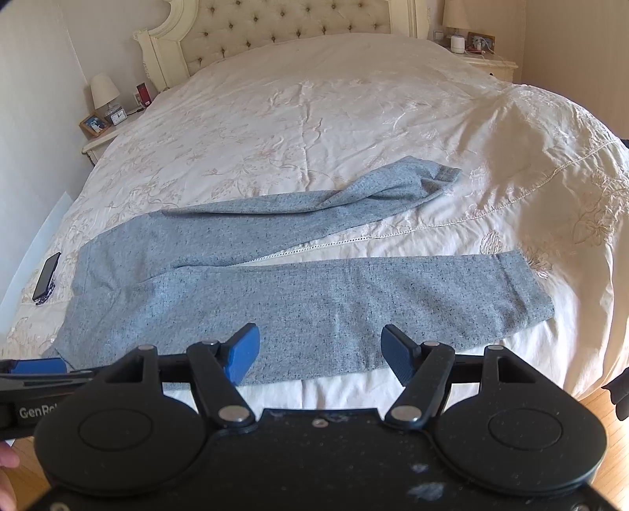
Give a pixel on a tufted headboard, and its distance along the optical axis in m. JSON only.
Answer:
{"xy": [283, 23], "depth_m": 1.380}

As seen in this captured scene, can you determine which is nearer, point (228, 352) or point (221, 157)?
point (228, 352)

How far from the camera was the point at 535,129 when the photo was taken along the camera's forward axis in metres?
0.468

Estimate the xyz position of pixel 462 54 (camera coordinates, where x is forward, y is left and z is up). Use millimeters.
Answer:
(1377, -891, 1276)

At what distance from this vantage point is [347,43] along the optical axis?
4.068 ft

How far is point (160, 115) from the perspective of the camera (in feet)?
3.558

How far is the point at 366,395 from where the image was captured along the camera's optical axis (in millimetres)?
314

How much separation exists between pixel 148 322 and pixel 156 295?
0.155 feet

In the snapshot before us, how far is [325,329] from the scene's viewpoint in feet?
1.224

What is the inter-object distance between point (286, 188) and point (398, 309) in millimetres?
334

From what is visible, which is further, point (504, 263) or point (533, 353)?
point (504, 263)

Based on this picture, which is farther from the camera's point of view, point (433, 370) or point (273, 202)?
point (273, 202)

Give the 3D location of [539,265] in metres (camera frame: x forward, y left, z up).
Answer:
(0.370, -0.341, -0.015)

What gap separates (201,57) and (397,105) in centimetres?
146.3

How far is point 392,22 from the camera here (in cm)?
143.7

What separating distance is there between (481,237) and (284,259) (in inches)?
12.85

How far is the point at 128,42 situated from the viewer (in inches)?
49.00

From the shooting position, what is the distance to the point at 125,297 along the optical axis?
0.434 metres
